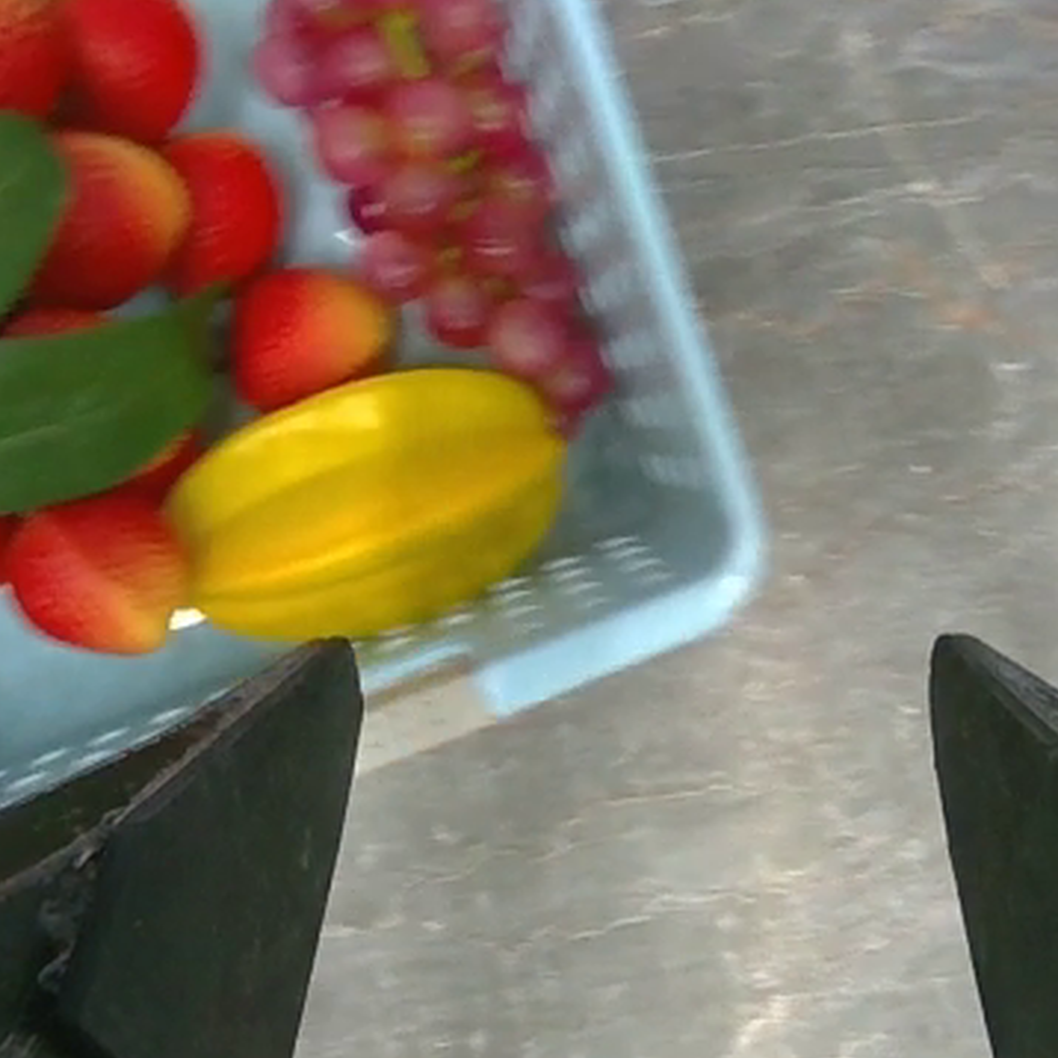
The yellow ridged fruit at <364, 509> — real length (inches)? 3 inches
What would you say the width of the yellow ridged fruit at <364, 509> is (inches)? 2 inches
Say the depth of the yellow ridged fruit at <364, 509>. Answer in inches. 10 inches
